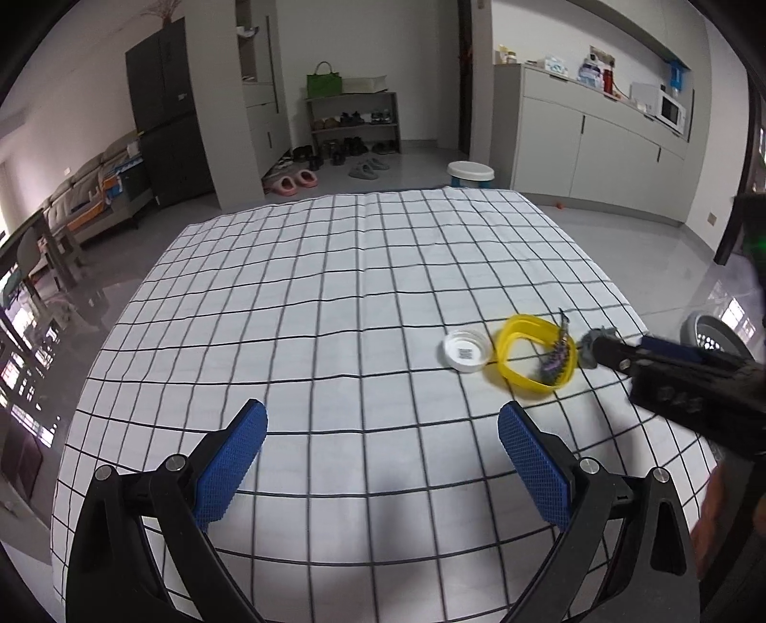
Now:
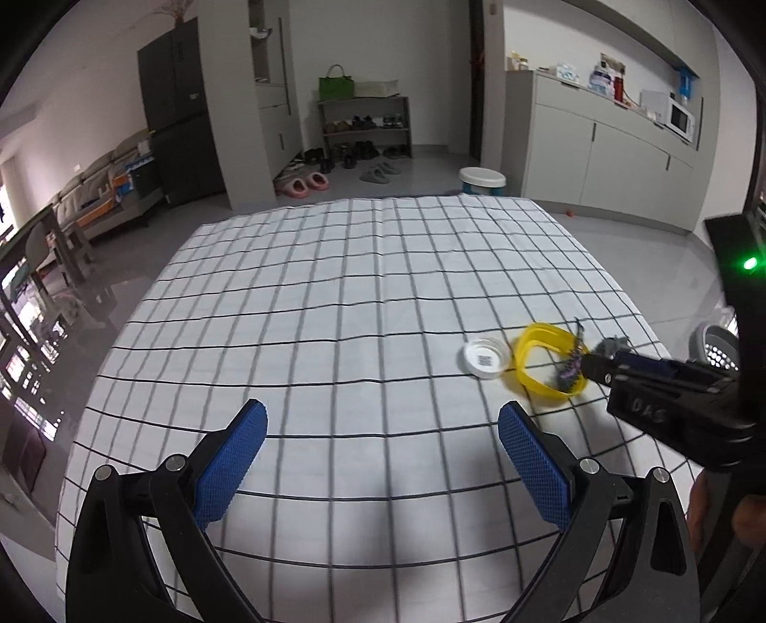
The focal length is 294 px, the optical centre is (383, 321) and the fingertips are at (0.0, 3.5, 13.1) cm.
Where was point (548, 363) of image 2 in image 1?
[532, 355]
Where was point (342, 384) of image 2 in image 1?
[320, 380]
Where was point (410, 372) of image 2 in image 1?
[389, 366]
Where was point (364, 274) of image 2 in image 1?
[345, 269]
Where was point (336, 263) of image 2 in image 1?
[317, 259]
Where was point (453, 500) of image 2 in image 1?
[431, 496]
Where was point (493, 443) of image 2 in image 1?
[474, 438]
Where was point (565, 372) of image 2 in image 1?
[548, 364]
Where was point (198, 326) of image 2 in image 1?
[183, 325]
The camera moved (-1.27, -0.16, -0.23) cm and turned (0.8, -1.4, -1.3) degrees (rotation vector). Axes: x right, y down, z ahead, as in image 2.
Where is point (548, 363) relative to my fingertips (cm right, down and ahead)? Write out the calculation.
Same point in image 1: (532, 355)
Lens distortion: too large to triangulate
Depth ≈ 23.0 cm
Right of the camera ≈ 14.7 cm
Down from the camera ≈ 3.8 cm
From the fingertips = (right, down, depth) − fingertips = (14.7, 3.8, 23.0) − (0.0, 3.5, 13.1) = (14.7, 0.3, 9.9) cm
Would closing now pinch that exact spot? no
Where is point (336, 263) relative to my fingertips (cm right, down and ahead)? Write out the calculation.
Same point in image 1: (317, 259)
Lens distortion: too large to triangulate
Depth ≈ 35.2 cm
Right of the camera ≈ -5.8 cm
Down from the camera ≈ -7.1 cm
From the fingertips = (right, down, depth) − fingertips = (-5.8, -7.1, 35.2) − (0.0, 3.5, 13.1) = (-5.8, -10.6, 22.1) cm
Would closing now pinch that exact spot? no
